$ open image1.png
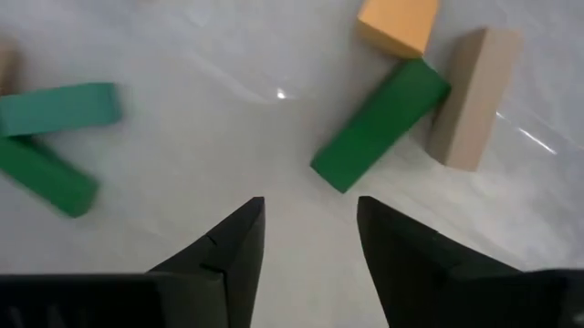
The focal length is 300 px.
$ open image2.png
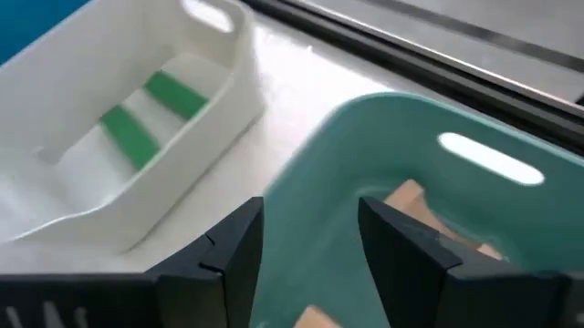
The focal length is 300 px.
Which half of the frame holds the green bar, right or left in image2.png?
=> Left
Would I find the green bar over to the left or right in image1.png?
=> Left
